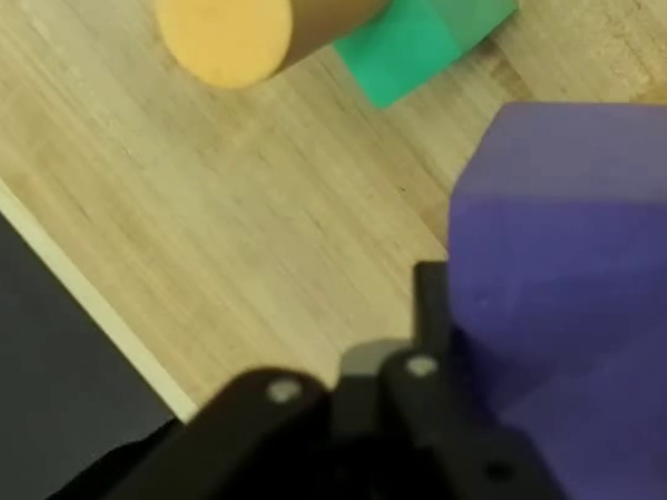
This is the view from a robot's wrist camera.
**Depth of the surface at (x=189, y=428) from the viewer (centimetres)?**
11.1

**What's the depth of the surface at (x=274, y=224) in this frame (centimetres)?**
43.6

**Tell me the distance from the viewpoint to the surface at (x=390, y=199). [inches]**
15.8

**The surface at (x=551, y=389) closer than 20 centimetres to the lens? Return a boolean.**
true

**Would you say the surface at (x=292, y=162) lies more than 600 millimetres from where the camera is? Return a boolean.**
false

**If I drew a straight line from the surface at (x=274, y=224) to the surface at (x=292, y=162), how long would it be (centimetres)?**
3.6

